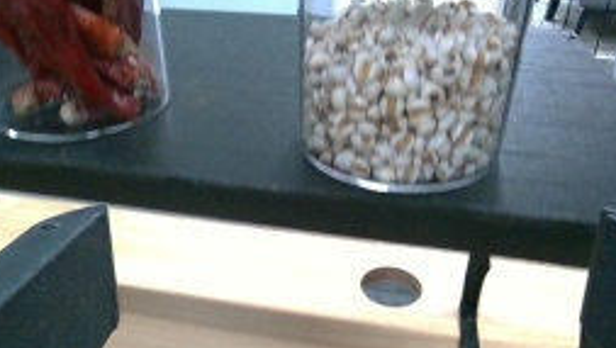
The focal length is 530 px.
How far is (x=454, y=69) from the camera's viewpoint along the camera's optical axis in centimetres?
13.2

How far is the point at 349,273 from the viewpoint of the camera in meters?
0.42

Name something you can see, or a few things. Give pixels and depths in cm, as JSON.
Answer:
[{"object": "beans", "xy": [410, 91], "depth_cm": 13.3}]

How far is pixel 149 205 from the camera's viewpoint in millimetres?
154

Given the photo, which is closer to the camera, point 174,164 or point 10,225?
point 174,164

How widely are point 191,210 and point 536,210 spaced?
0.09 m

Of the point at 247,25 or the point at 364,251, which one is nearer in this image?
the point at 247,25

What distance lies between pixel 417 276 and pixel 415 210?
0.29 metres

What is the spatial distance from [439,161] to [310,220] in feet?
0.13

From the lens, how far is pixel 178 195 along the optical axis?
5.98 inches

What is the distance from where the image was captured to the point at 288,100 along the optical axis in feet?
0.66

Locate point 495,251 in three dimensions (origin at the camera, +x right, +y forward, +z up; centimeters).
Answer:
(5.0, 14.0, -2.1)

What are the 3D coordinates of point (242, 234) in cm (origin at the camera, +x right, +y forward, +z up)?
(-5.8, 46.3, -5.4)

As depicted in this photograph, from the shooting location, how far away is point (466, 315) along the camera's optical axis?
373 millimetres

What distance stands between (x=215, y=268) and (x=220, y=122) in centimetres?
25.8

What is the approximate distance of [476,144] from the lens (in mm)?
145

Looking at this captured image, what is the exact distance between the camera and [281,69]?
0.765 ft

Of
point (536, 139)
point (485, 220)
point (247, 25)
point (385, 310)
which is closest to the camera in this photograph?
point (485, 220)
